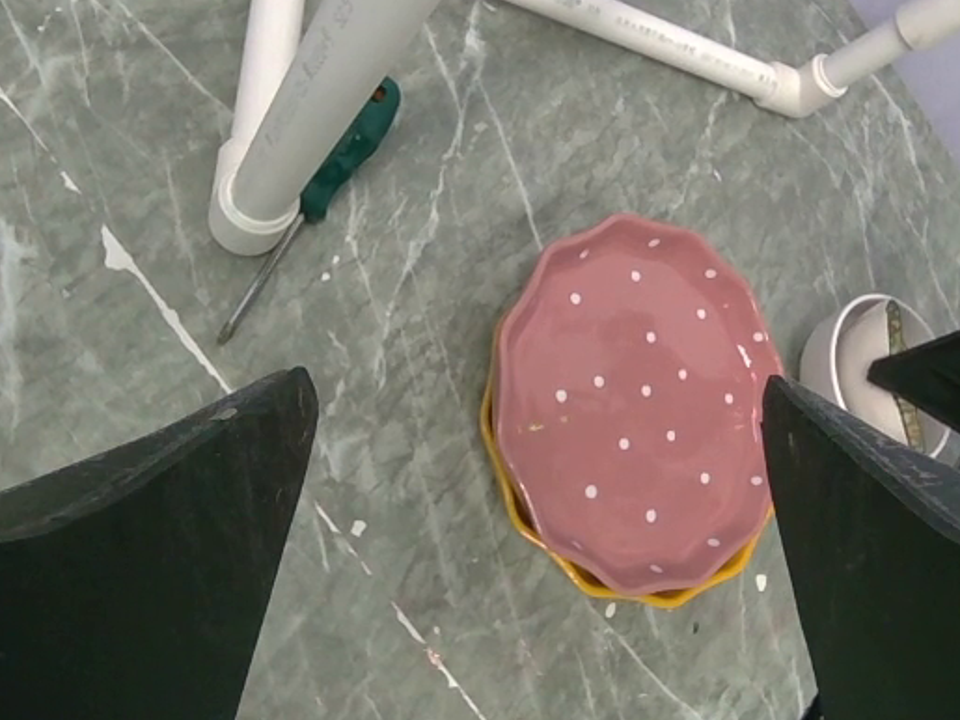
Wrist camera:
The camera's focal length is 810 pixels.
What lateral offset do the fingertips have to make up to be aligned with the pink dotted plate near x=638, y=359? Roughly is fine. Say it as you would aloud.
right: forty-two millimetres
